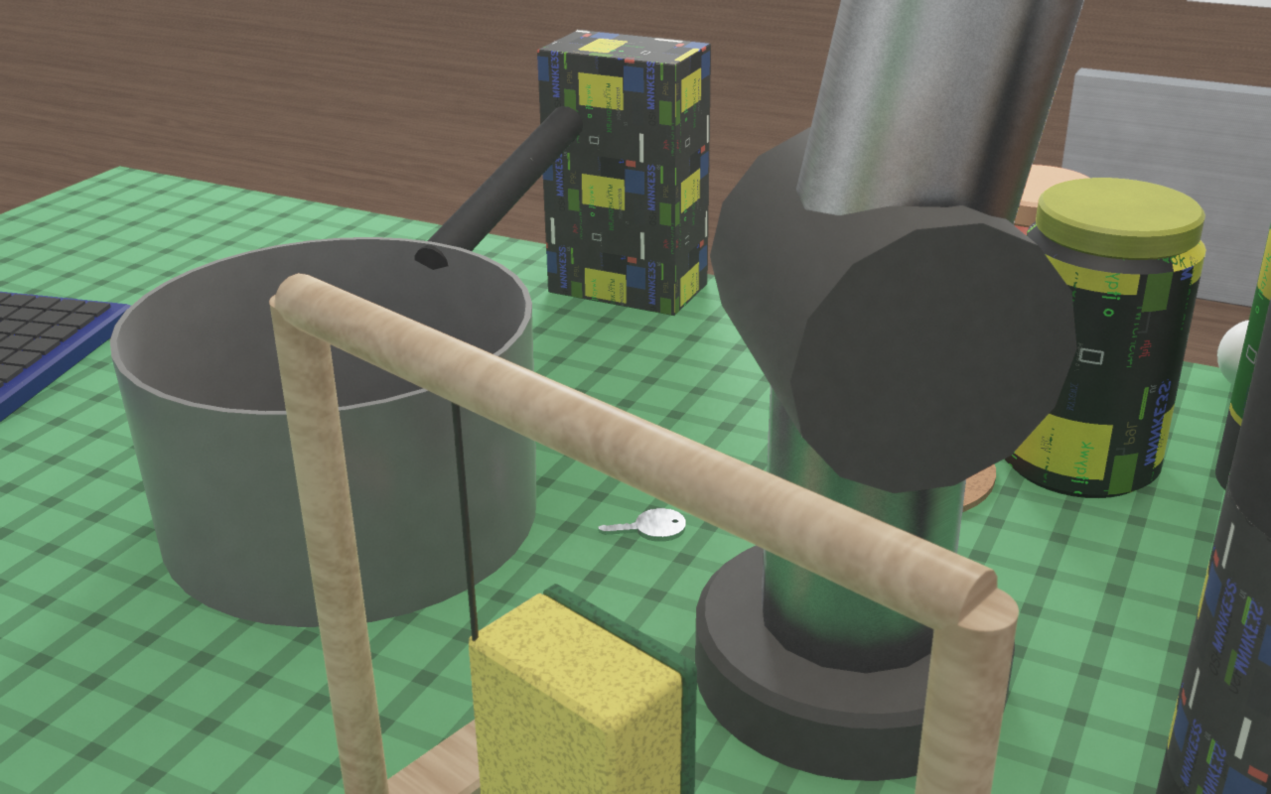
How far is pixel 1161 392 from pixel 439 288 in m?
0.384

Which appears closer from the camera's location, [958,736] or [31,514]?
[958,736]

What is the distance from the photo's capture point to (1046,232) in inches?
26.72

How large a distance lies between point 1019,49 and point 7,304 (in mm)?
727

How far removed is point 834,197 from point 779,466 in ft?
0.375

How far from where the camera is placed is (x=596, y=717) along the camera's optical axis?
14.91 inches

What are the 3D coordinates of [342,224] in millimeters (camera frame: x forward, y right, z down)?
(1083, -233, -137)

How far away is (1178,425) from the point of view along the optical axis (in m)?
0.788

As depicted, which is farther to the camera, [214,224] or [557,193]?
[214,224]

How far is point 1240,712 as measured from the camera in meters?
0.444

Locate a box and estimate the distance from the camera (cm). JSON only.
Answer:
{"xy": [629, 169], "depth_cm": 89.0}

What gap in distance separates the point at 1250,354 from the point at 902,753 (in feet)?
1.014

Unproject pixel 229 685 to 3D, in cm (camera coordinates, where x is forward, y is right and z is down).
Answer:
(59.7, -17.8, 12.6)

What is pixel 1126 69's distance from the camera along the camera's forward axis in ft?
13.004

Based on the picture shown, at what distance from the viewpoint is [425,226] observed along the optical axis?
42.39 inches

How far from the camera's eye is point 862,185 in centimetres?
46.0

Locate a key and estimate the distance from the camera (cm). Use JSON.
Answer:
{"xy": [651, 525], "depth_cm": 69.8}

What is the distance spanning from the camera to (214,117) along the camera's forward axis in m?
3.652
